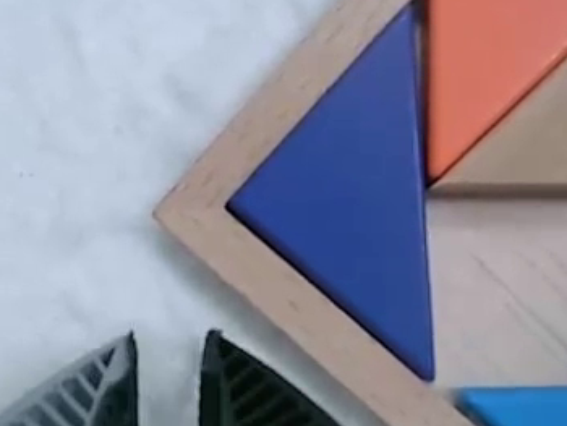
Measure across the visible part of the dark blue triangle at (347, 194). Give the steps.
Actual size ≈ 3.4 cm
Edges: (230, 199), (424, 191)
Apparent size = √((424 - 230)² + (199 - 191)²) = 194 px
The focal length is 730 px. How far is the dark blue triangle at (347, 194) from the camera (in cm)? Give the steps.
Distance from the camera = focal length × actual size / apparent size = 730 × 3.4 / 194 = 12.8 cm
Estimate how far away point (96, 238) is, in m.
0.14
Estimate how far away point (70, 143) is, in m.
0.14
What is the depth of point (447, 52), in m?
0.13
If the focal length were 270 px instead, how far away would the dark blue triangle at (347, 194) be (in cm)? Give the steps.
Distance from the camera = focal length × actual size / apparent size = 270 × 3.4 / 194 = 4.7 cm
